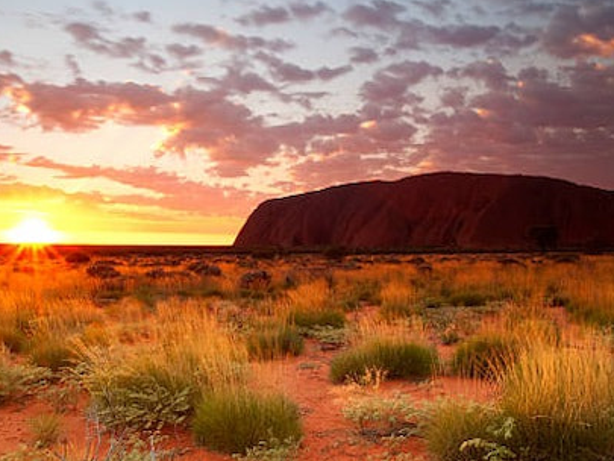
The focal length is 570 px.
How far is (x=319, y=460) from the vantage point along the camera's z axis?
15.7 feet

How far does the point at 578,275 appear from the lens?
72.2ft

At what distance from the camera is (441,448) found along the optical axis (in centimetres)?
467

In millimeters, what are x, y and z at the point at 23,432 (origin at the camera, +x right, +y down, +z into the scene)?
(-2796, 1996, 5660)

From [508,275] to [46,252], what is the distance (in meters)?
52.5

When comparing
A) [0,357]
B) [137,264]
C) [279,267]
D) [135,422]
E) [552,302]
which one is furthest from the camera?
[137,264]

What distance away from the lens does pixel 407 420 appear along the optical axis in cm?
547

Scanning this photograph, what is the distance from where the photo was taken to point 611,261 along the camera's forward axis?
34.0m

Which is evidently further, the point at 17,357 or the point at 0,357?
the point at 17,357

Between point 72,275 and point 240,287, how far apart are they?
7.94 meters

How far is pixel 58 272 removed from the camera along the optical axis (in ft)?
85.3

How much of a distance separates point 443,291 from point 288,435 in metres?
13.5

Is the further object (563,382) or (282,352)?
(282,352)

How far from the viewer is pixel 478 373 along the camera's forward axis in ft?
24.3

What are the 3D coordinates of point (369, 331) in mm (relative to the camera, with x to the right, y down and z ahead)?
(882, 1436, 8200)

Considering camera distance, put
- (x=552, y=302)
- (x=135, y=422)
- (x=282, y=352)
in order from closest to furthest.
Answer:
(x=135, y=422) < (x=282, y=352) < (x=552, y=302)

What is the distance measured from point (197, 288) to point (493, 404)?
1528cm

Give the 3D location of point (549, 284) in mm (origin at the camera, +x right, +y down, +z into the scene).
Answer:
(7842, 1744, 18678)

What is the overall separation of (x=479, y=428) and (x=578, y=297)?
11065 mm

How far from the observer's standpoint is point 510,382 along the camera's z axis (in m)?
5.30

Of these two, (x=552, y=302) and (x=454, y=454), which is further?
(x=552, y=302)

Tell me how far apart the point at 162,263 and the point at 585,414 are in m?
38.8

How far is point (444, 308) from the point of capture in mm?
14349
